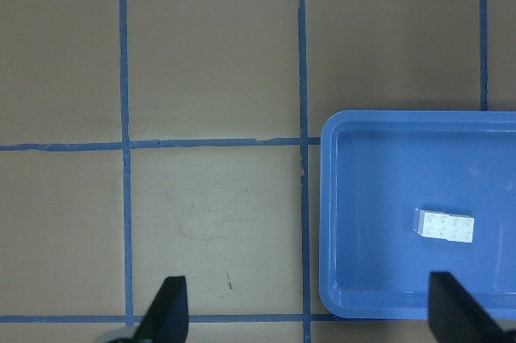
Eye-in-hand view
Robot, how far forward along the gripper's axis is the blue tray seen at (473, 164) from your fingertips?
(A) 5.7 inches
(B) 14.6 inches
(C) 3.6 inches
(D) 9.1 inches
B
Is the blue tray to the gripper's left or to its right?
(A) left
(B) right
B
